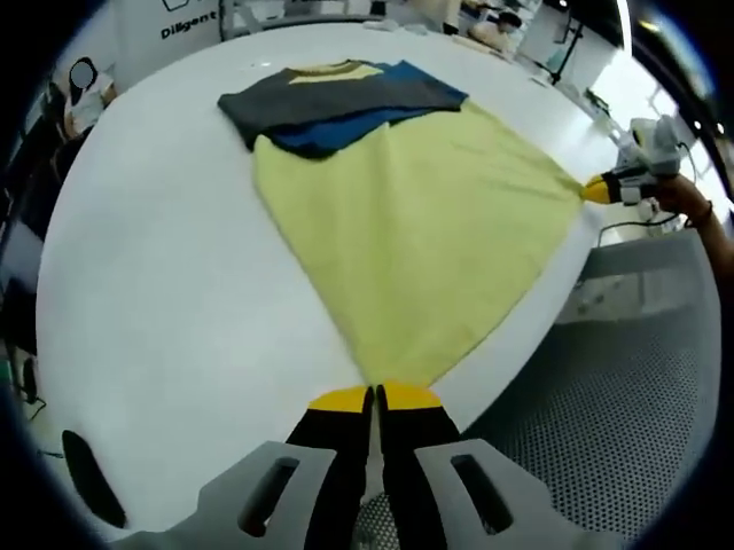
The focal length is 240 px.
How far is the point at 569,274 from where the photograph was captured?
0.18 m

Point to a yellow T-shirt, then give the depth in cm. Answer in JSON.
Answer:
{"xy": [424, 242], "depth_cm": 16.2}

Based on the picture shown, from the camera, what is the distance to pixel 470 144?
0.23 metres

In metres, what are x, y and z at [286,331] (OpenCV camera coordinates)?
(-0.048, 0.032, 0.127)

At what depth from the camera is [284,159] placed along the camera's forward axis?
17.7 cm

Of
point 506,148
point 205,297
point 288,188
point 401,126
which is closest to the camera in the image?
point 205,297

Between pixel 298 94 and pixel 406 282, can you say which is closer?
pixel 406 282

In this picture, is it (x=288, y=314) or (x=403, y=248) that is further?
(x=403, y=248)

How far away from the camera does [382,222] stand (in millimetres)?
164

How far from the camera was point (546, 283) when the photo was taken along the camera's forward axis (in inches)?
6.63

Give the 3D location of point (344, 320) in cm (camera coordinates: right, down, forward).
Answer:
(-1.6, 2.5, 13.4)

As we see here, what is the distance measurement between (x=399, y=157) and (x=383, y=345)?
0.16 metres

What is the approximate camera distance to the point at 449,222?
6.85 inches

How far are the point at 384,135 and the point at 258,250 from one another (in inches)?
6.11

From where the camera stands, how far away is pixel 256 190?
16.3 cm

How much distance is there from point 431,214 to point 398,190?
3.1 cm

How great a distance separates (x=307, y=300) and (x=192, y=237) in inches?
4.01

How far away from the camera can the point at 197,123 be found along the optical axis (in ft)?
0.64
